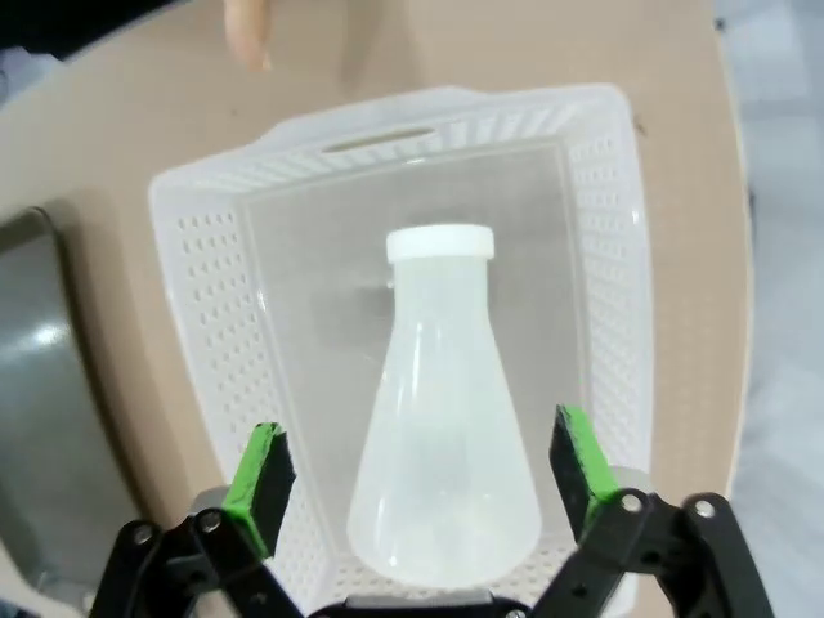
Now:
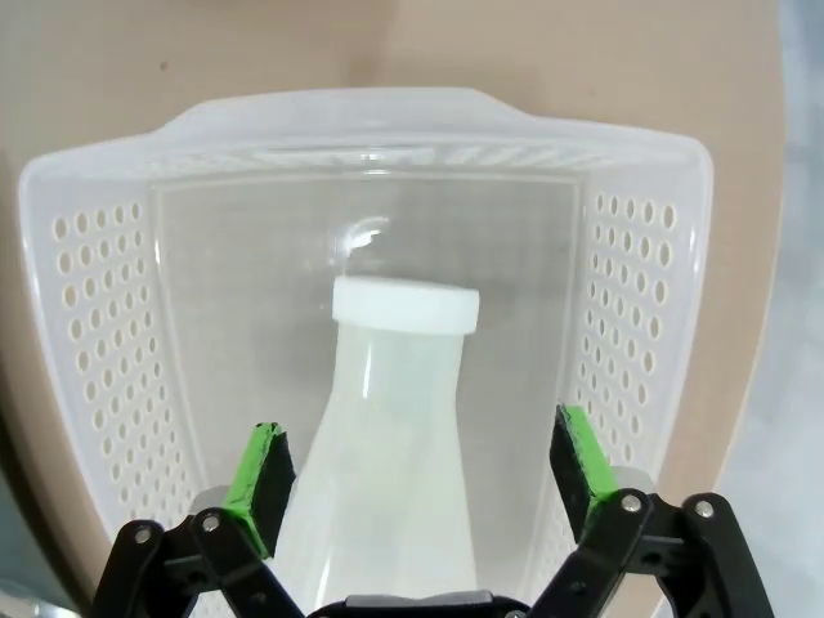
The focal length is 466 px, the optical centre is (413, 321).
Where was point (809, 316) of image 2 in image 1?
out of view
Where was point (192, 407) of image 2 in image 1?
[288, 371]
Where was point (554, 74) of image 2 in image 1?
[522, 68]
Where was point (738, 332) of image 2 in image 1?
[727, 245]
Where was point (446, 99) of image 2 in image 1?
[434, 95]
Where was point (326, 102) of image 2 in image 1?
[361, 110]
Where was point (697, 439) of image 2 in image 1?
[715, 347]
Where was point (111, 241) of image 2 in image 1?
[217, 239]
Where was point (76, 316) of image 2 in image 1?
[198, 289]
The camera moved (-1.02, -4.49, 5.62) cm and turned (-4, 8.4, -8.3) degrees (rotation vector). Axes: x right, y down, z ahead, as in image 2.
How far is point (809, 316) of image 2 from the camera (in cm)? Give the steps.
In image 1: out of view, so can't triangulate
Depth ≈ 70.5 cm
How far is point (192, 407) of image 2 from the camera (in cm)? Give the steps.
In image 1: (288, 371)
Lens distortion: too large to triangulate
Depth ≈ 21.0 cm
